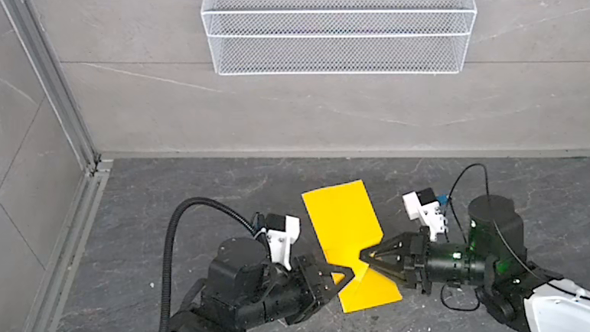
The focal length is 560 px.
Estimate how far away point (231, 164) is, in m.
1.223
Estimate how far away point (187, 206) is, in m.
0.702
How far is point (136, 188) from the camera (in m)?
1.181
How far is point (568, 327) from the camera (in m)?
0.610
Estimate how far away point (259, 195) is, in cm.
116.9
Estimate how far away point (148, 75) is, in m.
1.110
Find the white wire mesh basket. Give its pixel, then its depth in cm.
(410, 30), 90.4 cm
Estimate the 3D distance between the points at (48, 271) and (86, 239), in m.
0.098
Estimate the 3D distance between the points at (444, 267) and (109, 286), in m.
0.630
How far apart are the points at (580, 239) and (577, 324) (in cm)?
55.6
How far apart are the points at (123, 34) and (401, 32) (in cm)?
52.4
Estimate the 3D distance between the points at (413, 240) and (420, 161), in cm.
51.1
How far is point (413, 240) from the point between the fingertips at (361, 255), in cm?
9.8
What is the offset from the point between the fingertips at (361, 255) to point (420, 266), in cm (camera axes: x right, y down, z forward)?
7.3, 0.6, -8.3
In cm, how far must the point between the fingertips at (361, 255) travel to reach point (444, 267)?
12.5
